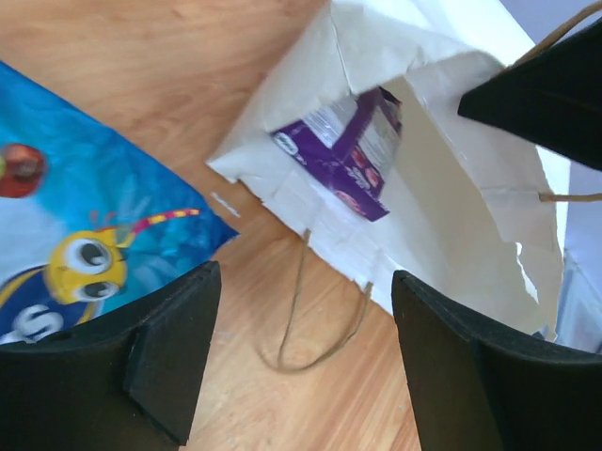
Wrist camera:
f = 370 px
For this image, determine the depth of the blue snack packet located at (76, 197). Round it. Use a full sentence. The distance from the camera to the blue snack packet located at (76, 197) is 18 centimetres.
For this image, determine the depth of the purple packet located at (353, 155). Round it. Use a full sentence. The distance from the camera to the purple packet located at (353, 155) is 32 centimetres.
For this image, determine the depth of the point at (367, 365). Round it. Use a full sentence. The distance from the camera to the point at (367, 365) is 29 centimetres.
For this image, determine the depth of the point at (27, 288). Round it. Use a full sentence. The distance from the camera to the point at (27, 288) is 15 centimetres.
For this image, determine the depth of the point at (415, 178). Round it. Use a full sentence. The distance from the camera to the point at (415, 178) is 39 centimetres.
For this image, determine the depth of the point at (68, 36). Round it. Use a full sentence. The distance from the camera to the point at (68, 36) is 24 centimetres.
